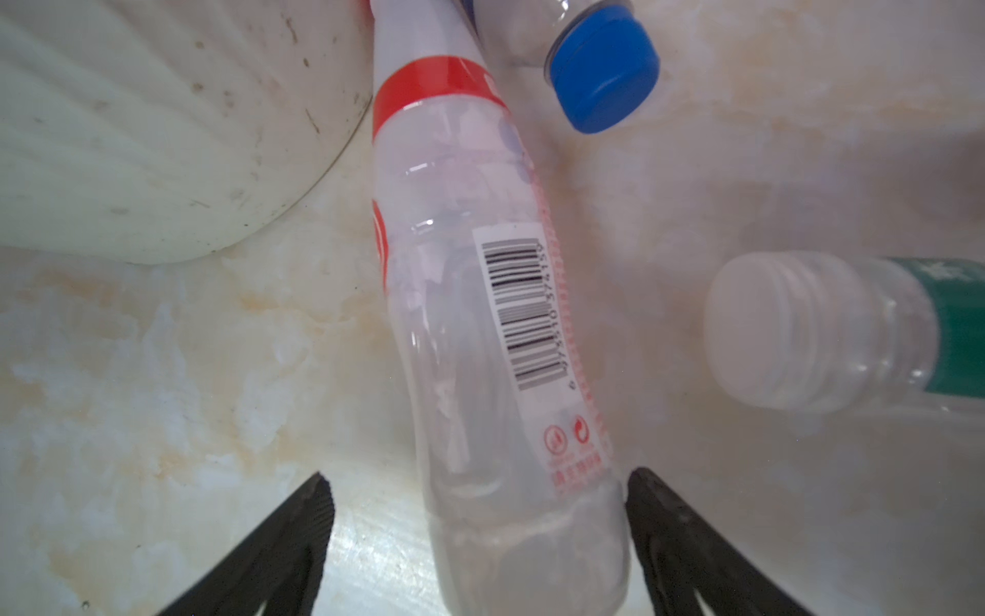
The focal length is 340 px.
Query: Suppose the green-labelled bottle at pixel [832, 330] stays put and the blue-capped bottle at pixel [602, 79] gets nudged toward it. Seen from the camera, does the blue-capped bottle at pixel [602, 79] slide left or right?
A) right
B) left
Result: A) right
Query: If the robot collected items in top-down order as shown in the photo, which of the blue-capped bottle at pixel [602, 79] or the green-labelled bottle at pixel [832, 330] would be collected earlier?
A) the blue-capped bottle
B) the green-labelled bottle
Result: A) the blue-capped bottle
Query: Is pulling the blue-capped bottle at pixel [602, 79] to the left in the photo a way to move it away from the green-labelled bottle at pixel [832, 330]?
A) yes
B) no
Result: A) yes
